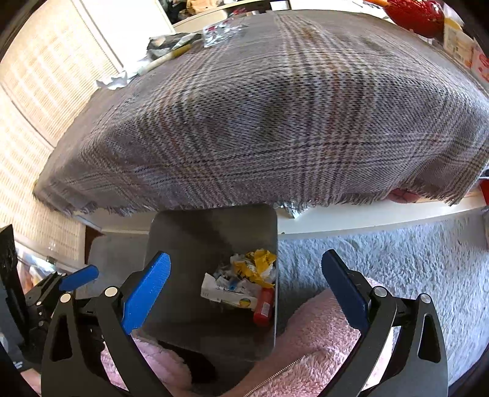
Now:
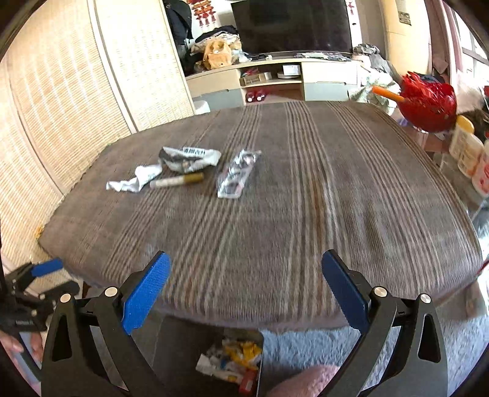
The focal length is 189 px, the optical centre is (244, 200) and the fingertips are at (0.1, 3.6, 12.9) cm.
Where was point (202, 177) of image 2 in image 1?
[189, 46]
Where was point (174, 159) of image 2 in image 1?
[161, 47]
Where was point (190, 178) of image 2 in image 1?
[178, 51]
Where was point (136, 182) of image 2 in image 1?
[125, 76]
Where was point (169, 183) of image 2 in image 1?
[157, 62]
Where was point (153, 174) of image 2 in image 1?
[142, 67]
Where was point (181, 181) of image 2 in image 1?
[169, 56]
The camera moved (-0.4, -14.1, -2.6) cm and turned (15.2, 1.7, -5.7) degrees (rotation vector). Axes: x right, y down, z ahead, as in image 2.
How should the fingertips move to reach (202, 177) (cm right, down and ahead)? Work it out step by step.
In image 1: (189, 46)
Lens distortion: too large to triangulate
Estimated depth ~ 28.0 cm
Right of the camera ~ -6.3 cm
Down from the camera ~ -3.6 cm
From the fingertips = (right, down, depth) - fingertips = (-6.3, -3.6, 28.0) - (0.1, 3.6, 12.9) = (-6.4, -7.2, 15.1) cm
If I closed now, would that point be between the fingertips? no
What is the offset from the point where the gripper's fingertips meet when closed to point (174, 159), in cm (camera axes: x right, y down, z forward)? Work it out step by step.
In image 1: (161, 47)
Lens distortion: too large to triangulate
Estimated depth ~ 28.7 cm
Right of the camera ~ -11.4 cm
Down from the camera ~ -6.7 cm
From the fingertips = (right, down, depth) - fingertips = (-11.4, -6.7, 28.7) - (0.1, 3.6, 12.9) = (-11.5, -10.3, 15.8) cm
If I closed now, would that point be between the fingertips? no
